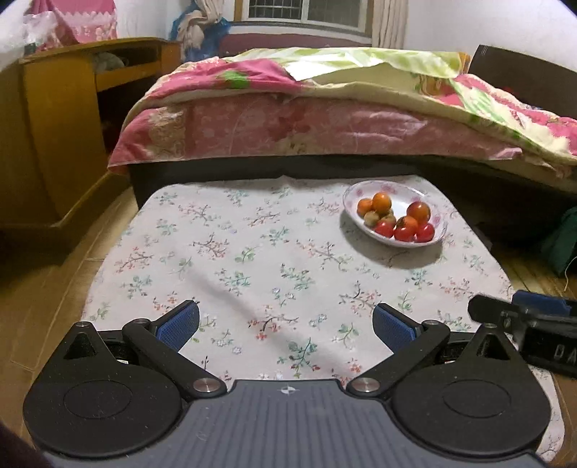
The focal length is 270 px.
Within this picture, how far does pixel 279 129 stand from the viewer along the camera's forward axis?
48.0 cm

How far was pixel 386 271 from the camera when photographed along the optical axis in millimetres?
361

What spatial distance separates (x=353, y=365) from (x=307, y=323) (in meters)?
0.07

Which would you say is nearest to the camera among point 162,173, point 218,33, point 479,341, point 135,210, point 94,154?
point 479,341

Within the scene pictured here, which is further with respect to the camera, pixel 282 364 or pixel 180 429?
pixel 282 364

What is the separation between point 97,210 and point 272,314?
897 millimetres

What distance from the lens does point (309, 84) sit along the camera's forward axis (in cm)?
43.8

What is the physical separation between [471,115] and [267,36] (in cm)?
251.8

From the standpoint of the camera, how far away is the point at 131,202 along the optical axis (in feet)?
3.11

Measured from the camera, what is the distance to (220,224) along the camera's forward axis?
42.0 cm

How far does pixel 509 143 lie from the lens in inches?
20.59

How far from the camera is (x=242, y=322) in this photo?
11.32 inches

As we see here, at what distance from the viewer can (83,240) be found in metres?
0.75

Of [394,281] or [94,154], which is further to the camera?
[94,154]

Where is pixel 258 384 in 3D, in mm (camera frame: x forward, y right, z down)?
(62, -8, 36)

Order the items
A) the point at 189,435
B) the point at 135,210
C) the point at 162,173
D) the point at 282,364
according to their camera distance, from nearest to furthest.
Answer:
the point at 189,435 < the point at 282,364 < the point at 162,173 < the point at 135,210

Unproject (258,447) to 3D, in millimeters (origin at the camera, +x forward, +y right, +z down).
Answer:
(41, -6, 40)

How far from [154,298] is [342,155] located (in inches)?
16.90

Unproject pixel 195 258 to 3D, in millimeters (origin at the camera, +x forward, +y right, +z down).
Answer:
(348, -124, 20)

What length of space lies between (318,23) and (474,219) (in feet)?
9.35

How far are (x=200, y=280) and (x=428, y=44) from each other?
3.29 m

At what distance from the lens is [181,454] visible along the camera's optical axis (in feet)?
0.12
